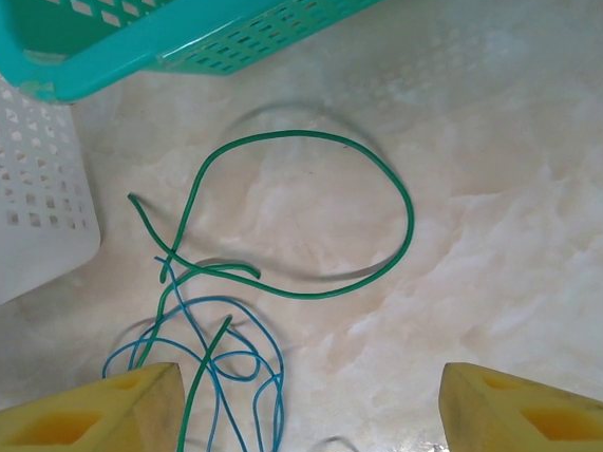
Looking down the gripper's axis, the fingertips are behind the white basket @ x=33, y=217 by 11.6cm.
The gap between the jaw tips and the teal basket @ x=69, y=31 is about 15.7cm.
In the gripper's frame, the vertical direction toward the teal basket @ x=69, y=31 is up.
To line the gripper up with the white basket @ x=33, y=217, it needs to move 13.6cm to the left.
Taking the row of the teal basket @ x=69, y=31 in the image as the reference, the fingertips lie below it.
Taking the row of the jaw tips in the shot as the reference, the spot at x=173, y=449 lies below it.
